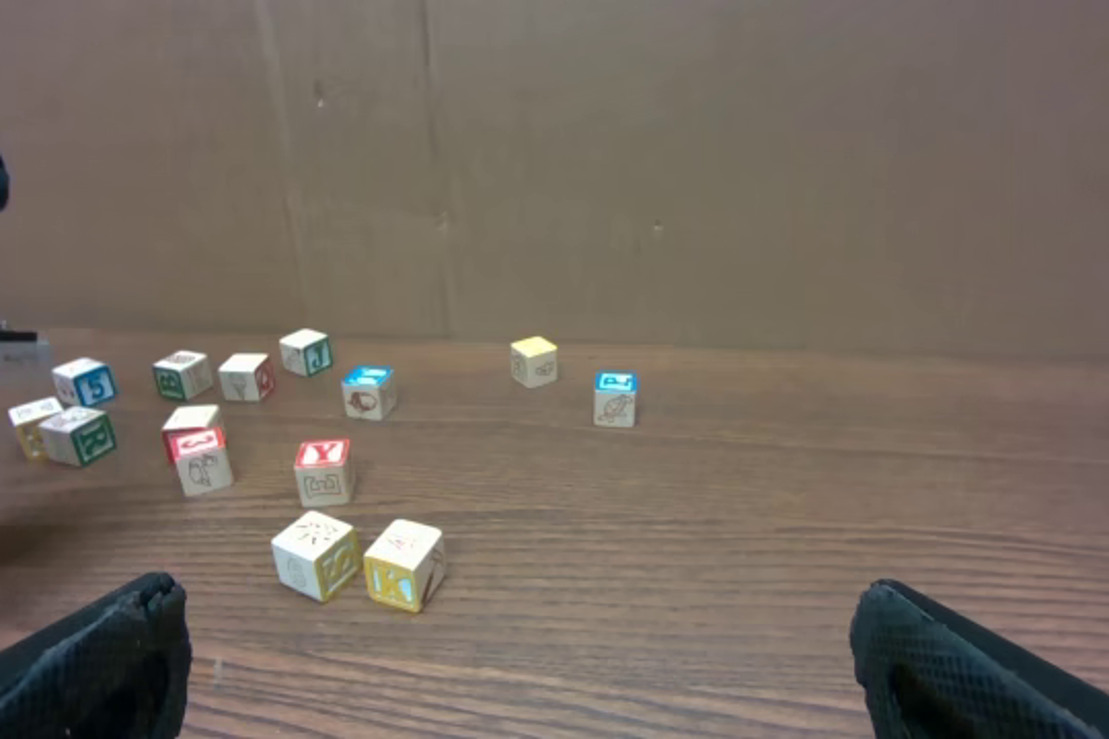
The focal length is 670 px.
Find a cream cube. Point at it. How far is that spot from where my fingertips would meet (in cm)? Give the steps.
Where the fingertips would meet: at (534, 611), depth: about 9.5 cm
Cream cube: at (317, 545), depth: about 33.6 cm
Forward = object depth - fingertip depth = 33.6 - 9.5 = 24.1 cm
Right of the fingertips: about -11.0 cm
Down from the fingertips: about 5.5 cm
Straight-line distance = sqrt(forward^2 + right^2 + down^2) = sqrt(24.1^2 + (-11.0)^2 + 5.5^2) = 27.1 cm
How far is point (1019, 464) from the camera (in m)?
0.44
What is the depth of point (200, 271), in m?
0.67
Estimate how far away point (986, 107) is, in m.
0.51
